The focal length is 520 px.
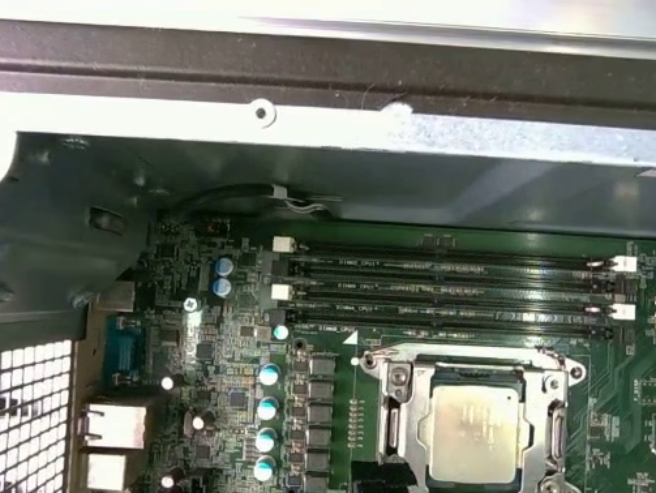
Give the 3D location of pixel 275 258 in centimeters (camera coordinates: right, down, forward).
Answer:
(-2.3, 0.6, 23.5)

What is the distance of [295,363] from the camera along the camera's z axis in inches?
9.10

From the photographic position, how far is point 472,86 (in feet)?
0.286

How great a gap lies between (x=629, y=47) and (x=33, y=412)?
314mm

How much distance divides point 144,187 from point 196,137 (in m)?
0.096

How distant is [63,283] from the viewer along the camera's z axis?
0.153 m

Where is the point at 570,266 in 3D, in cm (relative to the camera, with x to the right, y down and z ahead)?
(11.1, 0.9, 23.2)

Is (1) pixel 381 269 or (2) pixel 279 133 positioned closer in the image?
(2) pixel 279 133

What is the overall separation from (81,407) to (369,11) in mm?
228

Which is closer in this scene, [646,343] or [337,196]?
[337,196]

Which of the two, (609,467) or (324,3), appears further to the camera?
(324,3)

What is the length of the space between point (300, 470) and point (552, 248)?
0.499 ft

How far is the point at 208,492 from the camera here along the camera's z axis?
0.738ft

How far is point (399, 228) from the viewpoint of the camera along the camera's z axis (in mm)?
235

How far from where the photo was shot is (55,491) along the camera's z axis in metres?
0.188

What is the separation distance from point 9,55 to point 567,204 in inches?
6.46

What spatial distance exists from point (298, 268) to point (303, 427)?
72 millimetres

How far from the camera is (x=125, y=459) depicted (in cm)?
20.2

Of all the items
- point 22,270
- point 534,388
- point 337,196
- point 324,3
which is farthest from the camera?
point 324,3

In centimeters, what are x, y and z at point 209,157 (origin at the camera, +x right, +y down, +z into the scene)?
(-3.4, -2.6, 15.2)

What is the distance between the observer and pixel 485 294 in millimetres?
232

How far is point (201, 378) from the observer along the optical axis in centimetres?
23.1

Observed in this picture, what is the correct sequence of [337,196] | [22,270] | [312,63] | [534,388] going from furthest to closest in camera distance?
[534,388], [337,196], [22,270], [312,63]
